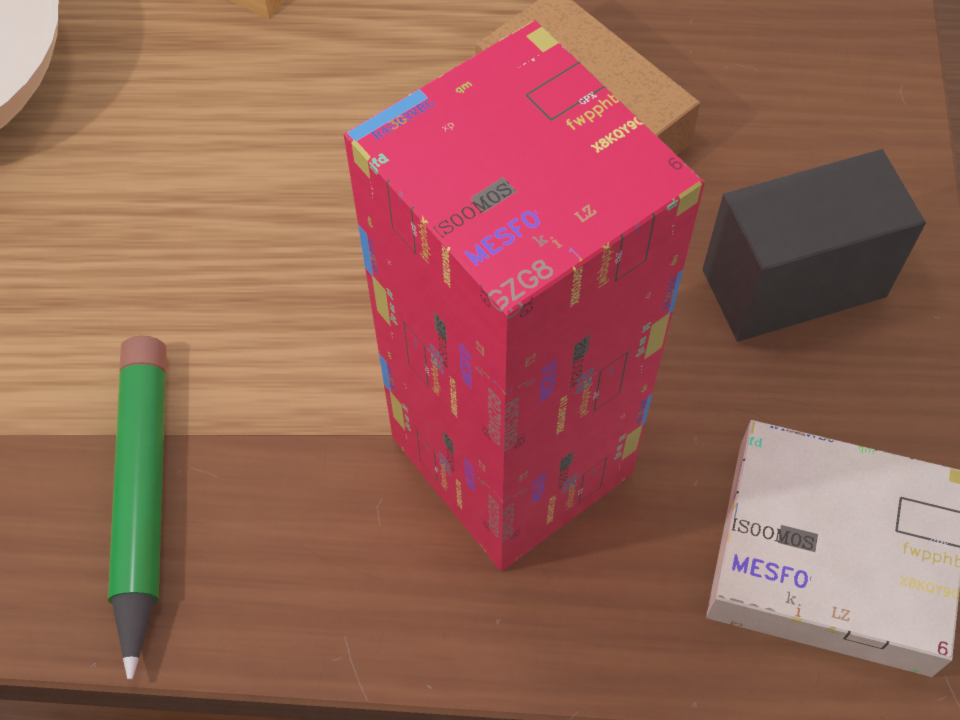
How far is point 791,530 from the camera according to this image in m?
0.478

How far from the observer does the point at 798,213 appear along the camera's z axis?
504 millimetres

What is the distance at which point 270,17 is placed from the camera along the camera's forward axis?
2.064ft

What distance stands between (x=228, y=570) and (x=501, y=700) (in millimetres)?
116

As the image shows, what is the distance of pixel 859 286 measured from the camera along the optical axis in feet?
1.752

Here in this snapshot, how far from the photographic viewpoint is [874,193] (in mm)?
508

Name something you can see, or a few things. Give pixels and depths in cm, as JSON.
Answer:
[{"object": "marker", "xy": [137, 492], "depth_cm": 49.4}]

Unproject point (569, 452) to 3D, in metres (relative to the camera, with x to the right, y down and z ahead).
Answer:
(0.030, 0.032, 0.439)

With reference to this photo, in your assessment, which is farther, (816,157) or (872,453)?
(816,157)

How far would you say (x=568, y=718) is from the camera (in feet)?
1.548

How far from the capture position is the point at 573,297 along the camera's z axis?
0.341 meters

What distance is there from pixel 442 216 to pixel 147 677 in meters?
0.240

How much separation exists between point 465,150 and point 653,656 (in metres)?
0.226

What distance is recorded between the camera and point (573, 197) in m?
0.337

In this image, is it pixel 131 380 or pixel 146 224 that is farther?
pixel 146 224

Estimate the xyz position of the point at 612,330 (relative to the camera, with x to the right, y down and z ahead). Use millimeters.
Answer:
(39, -9, 378)

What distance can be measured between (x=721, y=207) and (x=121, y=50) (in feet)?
0.991

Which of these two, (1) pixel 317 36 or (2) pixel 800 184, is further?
(1) pixel 317 36
